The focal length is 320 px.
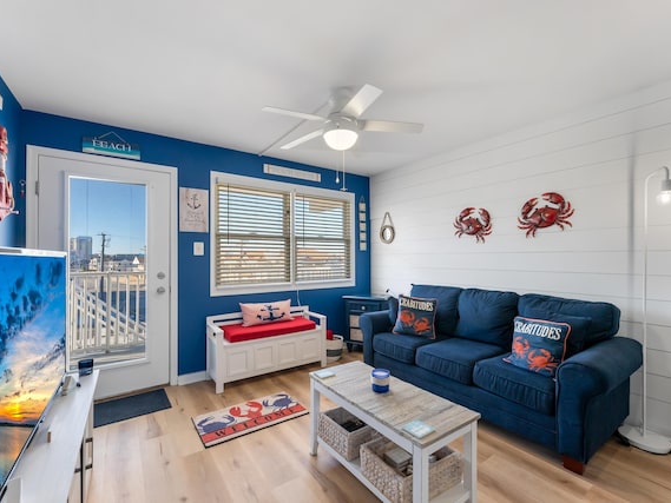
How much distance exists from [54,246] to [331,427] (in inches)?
107

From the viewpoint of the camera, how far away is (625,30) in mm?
1766

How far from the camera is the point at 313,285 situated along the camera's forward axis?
4287 mm

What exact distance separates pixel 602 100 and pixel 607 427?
2390mm

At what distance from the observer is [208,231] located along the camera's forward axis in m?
3.49

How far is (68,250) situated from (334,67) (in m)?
2.69

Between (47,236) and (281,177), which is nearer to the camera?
(47,236)

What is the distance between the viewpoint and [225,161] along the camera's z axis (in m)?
3.62

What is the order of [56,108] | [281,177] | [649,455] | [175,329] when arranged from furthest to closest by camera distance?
[281,177] > [175,329] > [56,108] > [649,455]

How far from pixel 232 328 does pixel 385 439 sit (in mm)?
2098

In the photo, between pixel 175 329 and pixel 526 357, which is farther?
pixel 175 329

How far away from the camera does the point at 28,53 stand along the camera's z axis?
1.96m

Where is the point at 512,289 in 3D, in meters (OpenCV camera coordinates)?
(1.73, 0.37, 3.16)

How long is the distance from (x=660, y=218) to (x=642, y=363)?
104cm

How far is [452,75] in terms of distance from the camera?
221cm

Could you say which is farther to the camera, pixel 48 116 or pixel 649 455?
pixel 48 116

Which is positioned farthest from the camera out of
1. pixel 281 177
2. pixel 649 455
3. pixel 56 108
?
pixel 281 177

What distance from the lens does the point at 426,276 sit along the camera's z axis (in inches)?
158

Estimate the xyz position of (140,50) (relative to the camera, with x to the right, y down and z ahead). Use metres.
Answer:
(-1.15, -1.19, 1.93)

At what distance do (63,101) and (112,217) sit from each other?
98cm

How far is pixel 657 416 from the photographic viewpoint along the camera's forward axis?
232 centimetres

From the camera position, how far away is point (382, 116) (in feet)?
9.25

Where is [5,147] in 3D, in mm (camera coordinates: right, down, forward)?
(-2130, -670, 2107)
